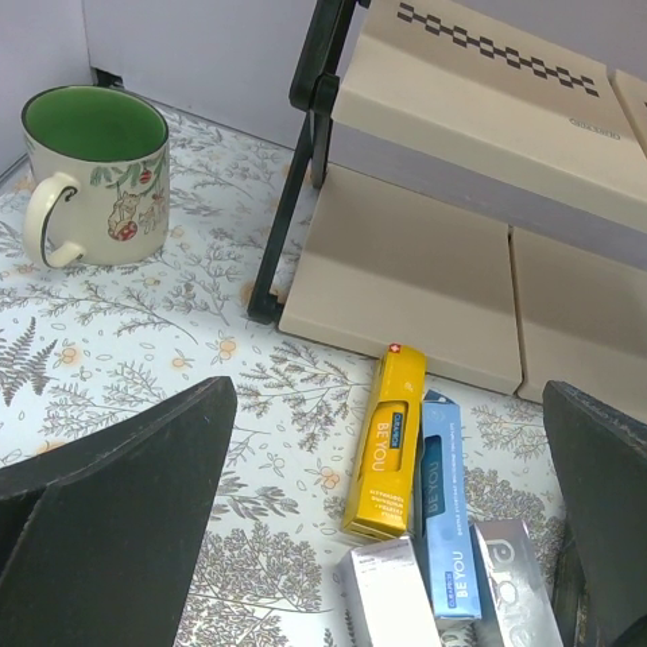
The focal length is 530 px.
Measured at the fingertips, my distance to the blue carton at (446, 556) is 24.9 centimetres.
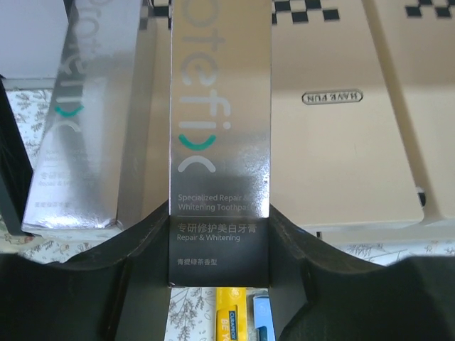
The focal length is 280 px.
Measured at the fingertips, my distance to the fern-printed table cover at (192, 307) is 26.4 centimetres.
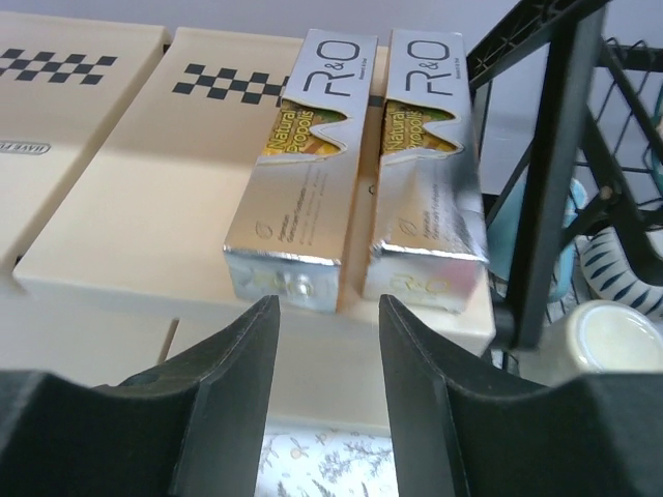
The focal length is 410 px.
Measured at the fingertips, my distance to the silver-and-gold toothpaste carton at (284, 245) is 3.0 centimetres.
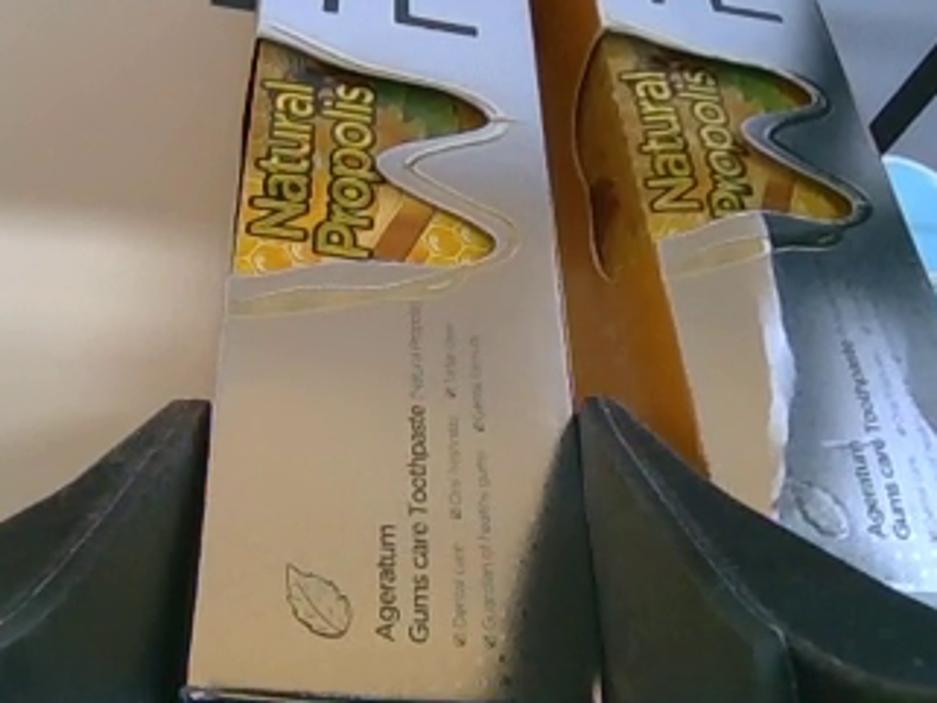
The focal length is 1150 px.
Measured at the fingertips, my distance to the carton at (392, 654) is 3.3 centimetres.
